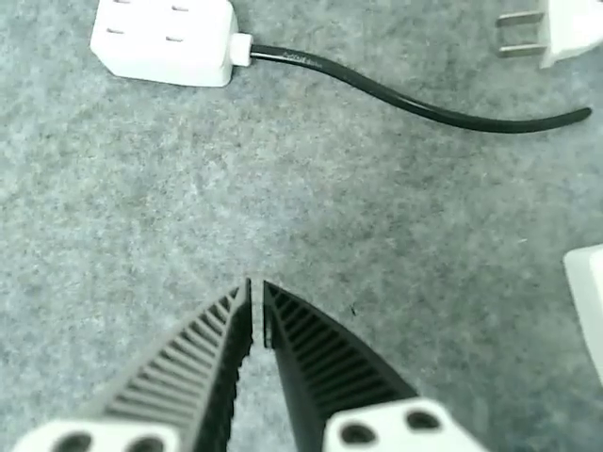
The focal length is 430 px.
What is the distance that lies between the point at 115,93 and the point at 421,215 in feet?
0.38

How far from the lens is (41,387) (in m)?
0.15

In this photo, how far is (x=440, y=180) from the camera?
144mm

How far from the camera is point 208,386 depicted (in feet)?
0.27

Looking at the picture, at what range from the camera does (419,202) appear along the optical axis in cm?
14.5

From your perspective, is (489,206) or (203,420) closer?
(203,420)

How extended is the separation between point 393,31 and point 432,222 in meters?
0.07

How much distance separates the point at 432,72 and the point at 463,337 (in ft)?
0.30

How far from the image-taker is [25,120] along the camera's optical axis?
0.16 meters

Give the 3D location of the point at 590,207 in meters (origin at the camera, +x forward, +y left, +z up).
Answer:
(0.141, -0.098, 0.005)

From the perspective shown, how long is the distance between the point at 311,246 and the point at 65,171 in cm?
9.2

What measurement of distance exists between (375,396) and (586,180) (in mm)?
110

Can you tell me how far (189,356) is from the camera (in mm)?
92

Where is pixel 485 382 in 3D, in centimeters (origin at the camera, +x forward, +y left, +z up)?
(14.4, -6.5, -5.4)

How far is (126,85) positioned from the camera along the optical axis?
0.502 ft

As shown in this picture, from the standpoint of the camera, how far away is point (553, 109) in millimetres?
142

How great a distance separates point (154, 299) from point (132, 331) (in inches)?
0.55

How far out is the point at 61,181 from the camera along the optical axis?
154 millimetres

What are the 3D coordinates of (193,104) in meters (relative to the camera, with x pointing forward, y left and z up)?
(0.151, 0.034, 0.042)

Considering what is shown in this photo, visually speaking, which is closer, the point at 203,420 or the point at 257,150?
the point at 203,420

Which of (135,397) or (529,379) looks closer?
(135,397)
